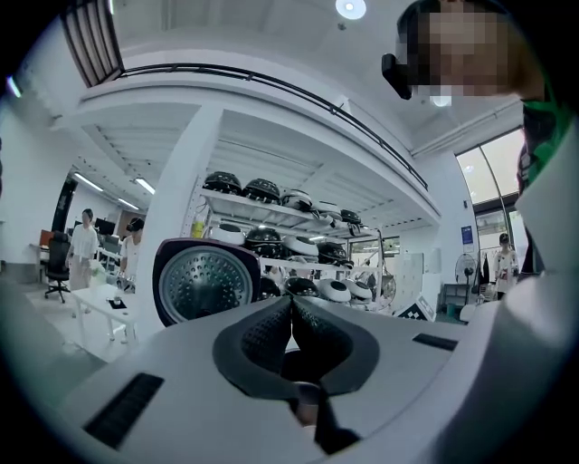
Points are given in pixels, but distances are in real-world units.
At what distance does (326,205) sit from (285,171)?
4.325 feet

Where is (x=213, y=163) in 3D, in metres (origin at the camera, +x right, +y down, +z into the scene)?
(-1.324, -1.189, 2.098)

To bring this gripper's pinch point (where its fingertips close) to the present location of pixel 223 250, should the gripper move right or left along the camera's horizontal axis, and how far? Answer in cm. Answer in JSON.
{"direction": "left", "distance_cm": 17.0}

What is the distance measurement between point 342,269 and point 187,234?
4.319 ft

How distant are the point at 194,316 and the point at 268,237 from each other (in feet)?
2.57

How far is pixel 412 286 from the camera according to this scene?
3029mm

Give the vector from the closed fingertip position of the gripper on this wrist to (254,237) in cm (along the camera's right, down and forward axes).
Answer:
(-27.6, -0.1, 93.3)

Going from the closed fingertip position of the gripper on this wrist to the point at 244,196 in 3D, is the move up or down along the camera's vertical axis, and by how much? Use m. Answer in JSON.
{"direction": "up", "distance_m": 0.333}

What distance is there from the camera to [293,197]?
117.8 centimetres

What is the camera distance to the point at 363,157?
149.9 centimetres

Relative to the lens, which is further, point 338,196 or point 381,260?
point 338,196

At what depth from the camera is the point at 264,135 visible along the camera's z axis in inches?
49.59

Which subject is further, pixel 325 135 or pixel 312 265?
pixel 325 135

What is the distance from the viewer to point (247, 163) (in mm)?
2111

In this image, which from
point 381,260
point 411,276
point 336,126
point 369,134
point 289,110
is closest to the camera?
point 289,110

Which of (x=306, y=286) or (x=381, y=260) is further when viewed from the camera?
(x=381, y=260)

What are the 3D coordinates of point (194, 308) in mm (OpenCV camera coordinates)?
(-242, 197, 281)

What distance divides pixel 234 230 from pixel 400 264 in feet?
15.54

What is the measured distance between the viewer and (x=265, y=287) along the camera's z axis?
3.539 feet

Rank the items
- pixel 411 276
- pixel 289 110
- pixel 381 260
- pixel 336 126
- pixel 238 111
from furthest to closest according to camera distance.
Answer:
pixel 411 276 → pixel 381 260 → pixel 336 126 → pixel 289 110 → pixel 238 111

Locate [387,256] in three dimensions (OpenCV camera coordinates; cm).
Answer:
(353.6, 92.7, 429.1)

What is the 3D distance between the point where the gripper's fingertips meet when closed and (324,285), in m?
1.44

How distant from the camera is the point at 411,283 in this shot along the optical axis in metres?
3.10

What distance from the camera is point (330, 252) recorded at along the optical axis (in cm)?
128.9

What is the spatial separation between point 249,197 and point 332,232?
125.2 cm

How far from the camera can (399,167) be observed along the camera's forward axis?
68.98 inches

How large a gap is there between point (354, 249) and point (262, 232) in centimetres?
614.7
